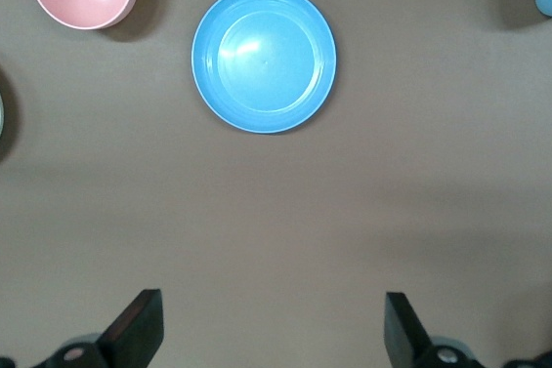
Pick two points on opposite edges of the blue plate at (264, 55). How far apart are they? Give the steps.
Real size ≈ 19.8 cm
Edge pixels: (191, 58), (335, 58)
Size in the image = 335 − 191 = 144 px
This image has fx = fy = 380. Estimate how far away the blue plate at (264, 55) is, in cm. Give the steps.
Depth = focal length × real size / size in the image = 380 × 19.8 / 144 = 52.2 cm
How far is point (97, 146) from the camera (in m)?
0.566
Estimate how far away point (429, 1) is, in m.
0.520
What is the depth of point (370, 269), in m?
0.586
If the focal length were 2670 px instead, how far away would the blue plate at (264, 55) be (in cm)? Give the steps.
Depth = focal length × real size / size in the image = 2670 × 19.8 / 144 = 367.1 cm
